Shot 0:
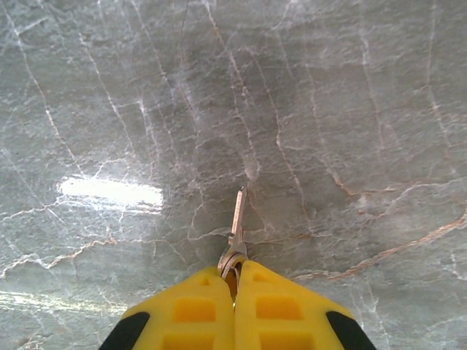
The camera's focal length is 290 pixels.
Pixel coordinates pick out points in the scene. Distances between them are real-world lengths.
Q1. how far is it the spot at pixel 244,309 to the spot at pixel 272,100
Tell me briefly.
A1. About 5.3 cm, straight-line.

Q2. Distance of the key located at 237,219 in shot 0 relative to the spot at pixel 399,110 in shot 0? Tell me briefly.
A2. My estimate is 5.6 cm.

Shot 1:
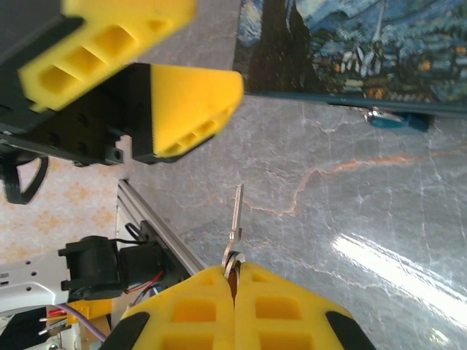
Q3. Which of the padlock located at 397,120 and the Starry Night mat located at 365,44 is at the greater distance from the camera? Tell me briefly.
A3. The padlock lies farther out.

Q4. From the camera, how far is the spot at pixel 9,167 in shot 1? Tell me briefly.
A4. Depth: 15.6 cm.

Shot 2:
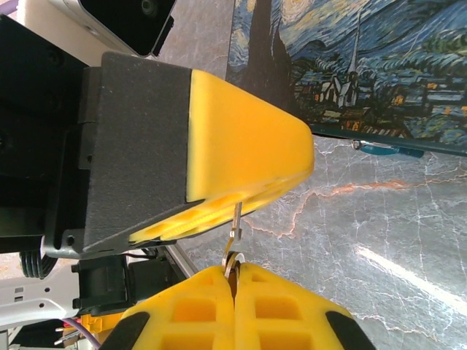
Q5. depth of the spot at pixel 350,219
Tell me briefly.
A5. Depth: 19.4 cm.

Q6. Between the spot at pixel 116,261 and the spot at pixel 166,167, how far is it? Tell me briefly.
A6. They're about 41.5 cm apart.

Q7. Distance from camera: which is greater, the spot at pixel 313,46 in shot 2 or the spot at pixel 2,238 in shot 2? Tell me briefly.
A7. It would be the spot at pixel 313,46 in shot 2.

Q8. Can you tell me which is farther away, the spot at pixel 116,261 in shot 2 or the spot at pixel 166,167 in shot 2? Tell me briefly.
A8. The spot at pixel 116,261 in shot 2 is farther.

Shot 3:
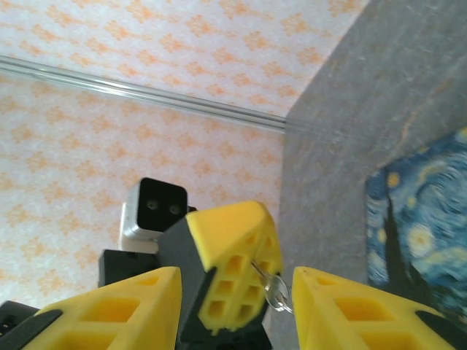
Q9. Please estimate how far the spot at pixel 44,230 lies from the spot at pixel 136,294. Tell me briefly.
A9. I get 77.9 cm.

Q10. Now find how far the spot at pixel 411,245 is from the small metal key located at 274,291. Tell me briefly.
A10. It's about 12.2 cm.

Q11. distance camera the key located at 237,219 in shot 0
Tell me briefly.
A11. Estimated at 8.9 cm.

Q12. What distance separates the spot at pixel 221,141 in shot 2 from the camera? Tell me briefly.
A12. I'd say 7.4 cm.

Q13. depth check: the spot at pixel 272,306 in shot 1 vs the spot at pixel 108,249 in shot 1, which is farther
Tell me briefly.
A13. I think the spot at pixel 108,249 in shot 1.

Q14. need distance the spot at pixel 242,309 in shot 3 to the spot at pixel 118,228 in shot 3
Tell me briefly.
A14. The distance is about 66.8 cm.

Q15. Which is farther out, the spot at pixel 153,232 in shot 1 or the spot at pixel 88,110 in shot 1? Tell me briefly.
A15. That would be the spot at pixel 153,232 in shot 1.

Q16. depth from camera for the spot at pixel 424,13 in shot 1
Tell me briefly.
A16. I'd estimate 9.8 cm.

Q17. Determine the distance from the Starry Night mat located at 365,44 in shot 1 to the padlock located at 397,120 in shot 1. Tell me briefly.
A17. They're about 5.3 cm apart.

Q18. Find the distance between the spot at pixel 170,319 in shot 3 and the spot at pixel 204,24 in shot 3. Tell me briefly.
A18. It comes to 62.1 cm.

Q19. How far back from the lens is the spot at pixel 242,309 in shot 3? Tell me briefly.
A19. 14.5 cm, roughly.

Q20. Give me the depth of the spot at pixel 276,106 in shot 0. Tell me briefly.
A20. Roughly 7.9 cm from the viewpoint.

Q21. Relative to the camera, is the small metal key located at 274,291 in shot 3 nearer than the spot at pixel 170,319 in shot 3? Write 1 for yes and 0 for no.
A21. 0

